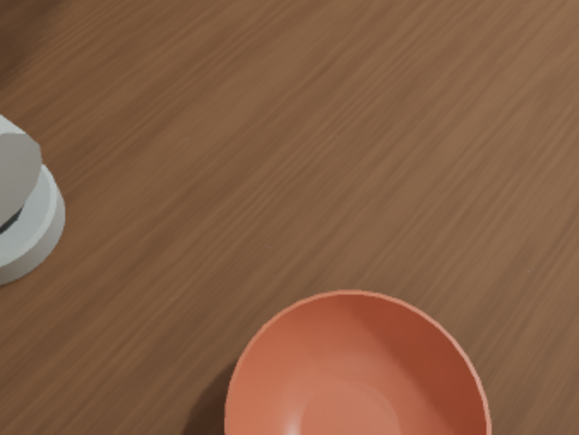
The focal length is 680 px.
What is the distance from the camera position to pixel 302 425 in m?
0.50

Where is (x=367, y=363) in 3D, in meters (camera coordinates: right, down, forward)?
(0.058, 0.107, 0.517)

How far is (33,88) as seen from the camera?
0.64 meters

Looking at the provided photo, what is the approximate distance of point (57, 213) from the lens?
1.803ft

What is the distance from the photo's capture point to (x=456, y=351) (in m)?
0.48

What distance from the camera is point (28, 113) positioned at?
2.055 feet

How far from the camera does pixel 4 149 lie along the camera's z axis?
453 millimetres

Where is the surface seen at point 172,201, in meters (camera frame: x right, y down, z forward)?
(-0.100, -0.015, 0.587)

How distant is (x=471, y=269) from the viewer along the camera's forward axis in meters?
0.56

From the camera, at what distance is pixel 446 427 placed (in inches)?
19.07

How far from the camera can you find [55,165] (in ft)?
1.97
